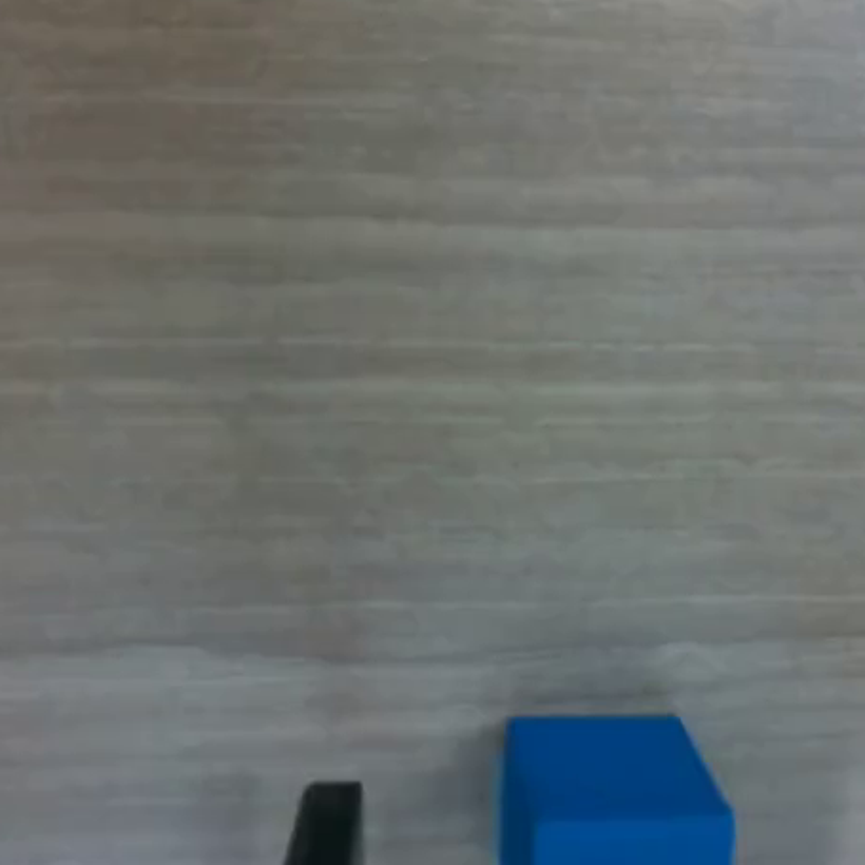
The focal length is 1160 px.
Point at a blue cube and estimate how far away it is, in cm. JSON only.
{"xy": [599, 789], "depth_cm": 15.2}
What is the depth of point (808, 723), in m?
0.173
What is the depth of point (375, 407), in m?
0.155
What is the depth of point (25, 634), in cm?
16.0
